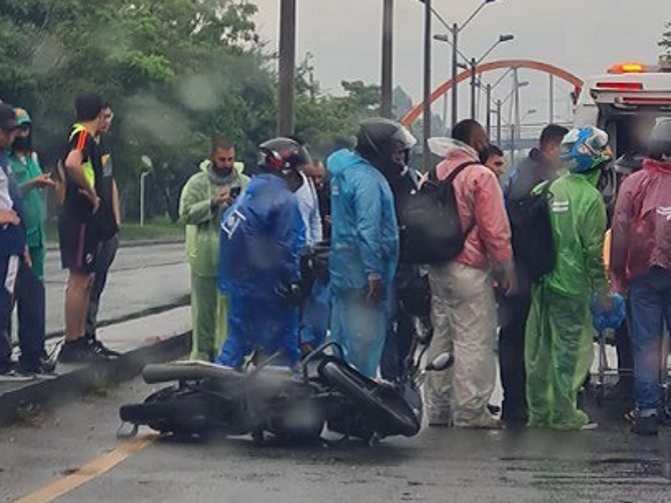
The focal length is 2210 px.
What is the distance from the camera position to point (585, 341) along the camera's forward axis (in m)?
12.6

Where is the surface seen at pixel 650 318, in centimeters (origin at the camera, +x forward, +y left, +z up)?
(1214, -173, -37)

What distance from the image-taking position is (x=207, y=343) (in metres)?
14.9

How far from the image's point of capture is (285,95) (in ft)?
95.0

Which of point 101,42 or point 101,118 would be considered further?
point 101,42

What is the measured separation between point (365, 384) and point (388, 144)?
1753 mm

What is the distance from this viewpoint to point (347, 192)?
12.1m

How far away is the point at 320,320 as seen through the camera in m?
13.5

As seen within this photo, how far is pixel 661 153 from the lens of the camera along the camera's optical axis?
12049mm

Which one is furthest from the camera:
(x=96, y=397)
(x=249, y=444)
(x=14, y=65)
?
(x=14, y=65)

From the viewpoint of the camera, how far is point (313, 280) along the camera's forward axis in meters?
12.4

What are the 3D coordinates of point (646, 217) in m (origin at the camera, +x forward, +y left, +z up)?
(12.00, -1.69, 0.18)

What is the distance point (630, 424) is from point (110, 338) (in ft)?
19.1

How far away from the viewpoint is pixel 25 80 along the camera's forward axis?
6427cm

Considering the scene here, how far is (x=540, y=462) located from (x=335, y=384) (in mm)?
1099

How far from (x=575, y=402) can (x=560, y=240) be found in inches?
37.2

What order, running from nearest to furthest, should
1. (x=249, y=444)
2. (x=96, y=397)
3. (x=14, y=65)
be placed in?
1. (x=249, y=444)
2. (x=96, y=397)
3. (x=14, y=65)

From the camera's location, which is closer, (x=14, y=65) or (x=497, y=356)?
(x=497, y=356)

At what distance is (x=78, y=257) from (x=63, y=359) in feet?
2.31

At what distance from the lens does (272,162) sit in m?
12.1

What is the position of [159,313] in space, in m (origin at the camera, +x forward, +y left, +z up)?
(21.40, 1.70, -0.60)

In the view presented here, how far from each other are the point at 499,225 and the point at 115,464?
298 cm

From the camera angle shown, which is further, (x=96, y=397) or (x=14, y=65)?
(x=14, y=65)
